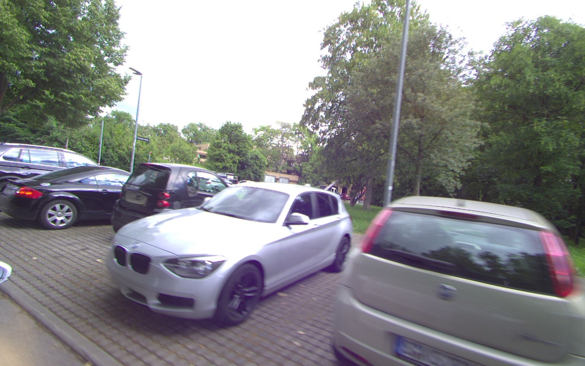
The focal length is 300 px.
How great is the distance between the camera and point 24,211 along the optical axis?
574 centimetres

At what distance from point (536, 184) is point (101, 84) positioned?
22.2 m

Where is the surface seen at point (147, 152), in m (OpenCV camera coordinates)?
(-18.07, -4.55, 37.22)

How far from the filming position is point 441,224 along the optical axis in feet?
7.15

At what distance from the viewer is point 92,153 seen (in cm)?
3136

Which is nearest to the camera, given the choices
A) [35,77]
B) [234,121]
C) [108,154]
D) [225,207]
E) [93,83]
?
[225,207]

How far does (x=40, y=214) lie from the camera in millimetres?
5915

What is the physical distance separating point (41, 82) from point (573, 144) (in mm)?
22300

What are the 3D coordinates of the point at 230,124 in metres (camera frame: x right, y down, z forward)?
(-10.12, -10.24, 47.77)

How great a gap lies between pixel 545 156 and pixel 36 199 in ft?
65.5

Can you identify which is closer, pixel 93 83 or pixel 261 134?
pixel 93 83

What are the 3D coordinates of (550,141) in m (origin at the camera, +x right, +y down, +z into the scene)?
(11.83, -2.22, 13.84)

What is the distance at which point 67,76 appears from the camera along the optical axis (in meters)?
11.6

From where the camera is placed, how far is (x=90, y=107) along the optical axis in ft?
40.0

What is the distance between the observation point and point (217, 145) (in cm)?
4615

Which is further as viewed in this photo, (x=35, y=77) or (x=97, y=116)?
(x=97, y=116)

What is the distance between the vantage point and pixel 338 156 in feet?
76.4

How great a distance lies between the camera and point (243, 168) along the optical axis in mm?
49367

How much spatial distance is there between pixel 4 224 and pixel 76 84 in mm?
8736

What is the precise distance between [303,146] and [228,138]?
2979 cm

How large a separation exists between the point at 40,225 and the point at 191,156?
58201 mm

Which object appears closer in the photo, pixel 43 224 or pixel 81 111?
pixel 43 224

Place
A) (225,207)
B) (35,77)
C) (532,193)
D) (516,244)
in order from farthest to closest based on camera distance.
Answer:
(532,193), (35,77), (225,207), (516,244)
